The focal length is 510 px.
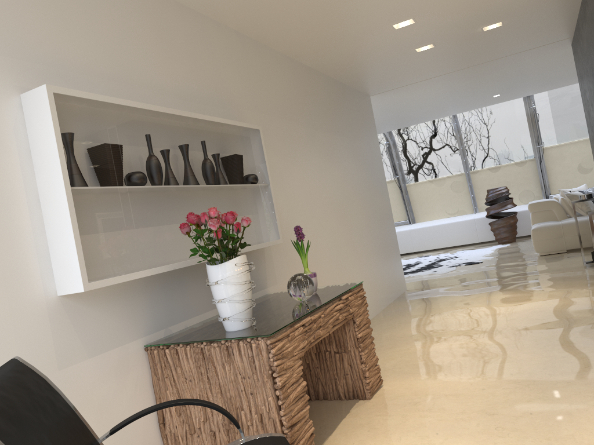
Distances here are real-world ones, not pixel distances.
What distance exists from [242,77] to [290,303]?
78.5 inches

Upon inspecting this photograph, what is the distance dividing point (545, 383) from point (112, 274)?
8.49 feet

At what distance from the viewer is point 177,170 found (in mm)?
2955

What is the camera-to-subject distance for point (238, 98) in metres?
4.08

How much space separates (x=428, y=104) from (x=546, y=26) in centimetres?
336

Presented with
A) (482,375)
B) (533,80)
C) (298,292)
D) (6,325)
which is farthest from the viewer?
(533,80)

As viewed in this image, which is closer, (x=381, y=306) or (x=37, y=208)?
(x=37, y=208)

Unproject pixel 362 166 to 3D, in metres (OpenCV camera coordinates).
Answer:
(0.85, -0.73, 6.68)

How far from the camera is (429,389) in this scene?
3404mm

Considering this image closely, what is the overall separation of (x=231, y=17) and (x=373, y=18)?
1.33m

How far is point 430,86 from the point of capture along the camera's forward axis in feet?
25.1

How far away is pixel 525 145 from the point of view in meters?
11.6

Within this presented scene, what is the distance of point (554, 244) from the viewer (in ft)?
27.0

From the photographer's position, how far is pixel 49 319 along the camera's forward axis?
2.25m

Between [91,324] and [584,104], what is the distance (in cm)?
657

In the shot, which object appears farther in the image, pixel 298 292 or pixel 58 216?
pixel 298 292

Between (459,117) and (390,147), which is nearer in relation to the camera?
(459,117)

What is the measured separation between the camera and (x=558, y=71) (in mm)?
8358

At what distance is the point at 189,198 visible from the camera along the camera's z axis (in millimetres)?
3014

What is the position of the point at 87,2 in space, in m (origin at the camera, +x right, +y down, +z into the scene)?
(-1.13, -1.19, 2.79)

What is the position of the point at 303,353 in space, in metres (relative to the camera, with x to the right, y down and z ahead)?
(0.03, 0.67, 2.64)

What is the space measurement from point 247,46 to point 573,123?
9285 millimetres

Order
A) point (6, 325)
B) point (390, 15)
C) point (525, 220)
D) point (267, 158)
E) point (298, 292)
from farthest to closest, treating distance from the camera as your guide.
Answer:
point (525, 220), point (390, 15), point (267, 158), point (298, 292), point (6, 325)
